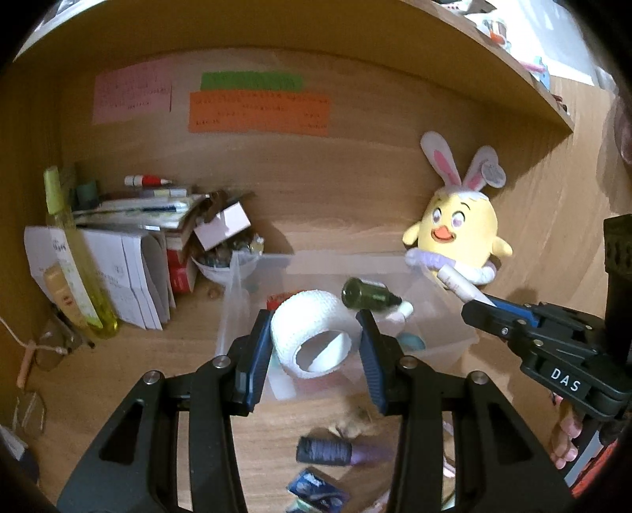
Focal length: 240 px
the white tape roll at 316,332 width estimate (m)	0.039
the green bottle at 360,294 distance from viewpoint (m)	0.298
